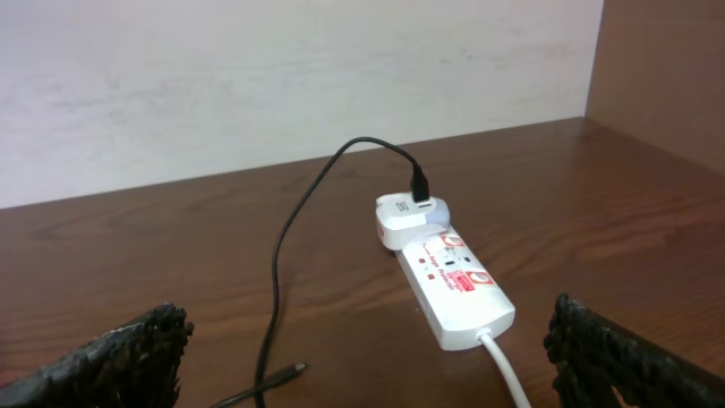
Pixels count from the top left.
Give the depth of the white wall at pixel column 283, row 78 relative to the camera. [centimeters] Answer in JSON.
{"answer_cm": 54.3}
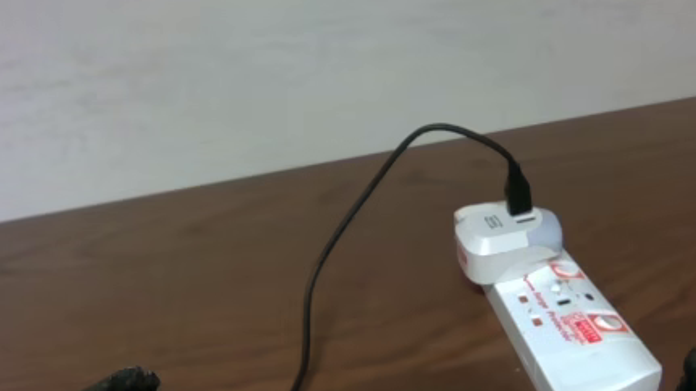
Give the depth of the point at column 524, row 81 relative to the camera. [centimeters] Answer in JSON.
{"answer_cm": 60.2}
